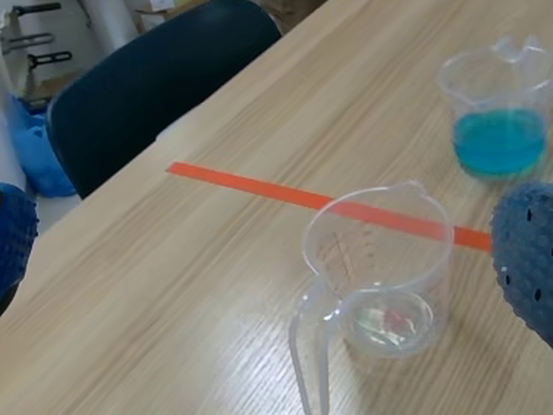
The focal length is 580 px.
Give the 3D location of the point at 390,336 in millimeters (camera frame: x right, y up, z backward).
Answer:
(73, -83, -385)

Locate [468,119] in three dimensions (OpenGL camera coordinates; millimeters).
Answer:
(160, 74, -499)

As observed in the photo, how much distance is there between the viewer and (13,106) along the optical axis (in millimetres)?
2076

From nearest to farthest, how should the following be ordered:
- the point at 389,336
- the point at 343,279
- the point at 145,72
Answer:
the point at 389,336
the point at 343,279
the point at 145,72

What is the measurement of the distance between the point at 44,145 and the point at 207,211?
164.5 centimetres

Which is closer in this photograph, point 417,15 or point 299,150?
point 299,150

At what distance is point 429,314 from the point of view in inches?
14.69

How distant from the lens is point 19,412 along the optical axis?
1.421ft

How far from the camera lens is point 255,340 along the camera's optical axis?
0.44 meters

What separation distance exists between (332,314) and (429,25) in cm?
57.7

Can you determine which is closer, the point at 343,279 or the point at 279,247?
the point at 343,279

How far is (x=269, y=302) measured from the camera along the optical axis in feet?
1.53

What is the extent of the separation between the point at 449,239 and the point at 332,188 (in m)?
0.21

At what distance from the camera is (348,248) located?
0.42m

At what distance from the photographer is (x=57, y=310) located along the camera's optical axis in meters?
0.52

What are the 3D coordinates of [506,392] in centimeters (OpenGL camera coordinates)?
(13.8, -11.2, -36.8)

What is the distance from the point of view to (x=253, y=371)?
0.42 meters

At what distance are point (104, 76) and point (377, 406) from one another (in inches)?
23.20

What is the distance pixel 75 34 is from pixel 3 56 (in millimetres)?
611

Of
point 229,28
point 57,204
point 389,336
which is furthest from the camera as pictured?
point 57,204

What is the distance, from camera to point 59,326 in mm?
498

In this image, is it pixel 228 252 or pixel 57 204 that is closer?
pixel 228 252

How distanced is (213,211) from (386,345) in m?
0.25
